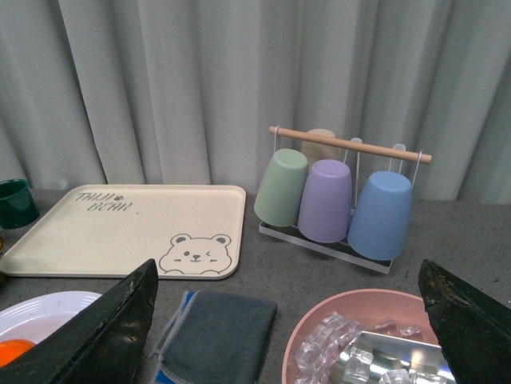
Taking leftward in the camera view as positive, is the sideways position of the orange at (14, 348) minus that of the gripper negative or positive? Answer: positive
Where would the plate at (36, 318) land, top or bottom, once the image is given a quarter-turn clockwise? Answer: top
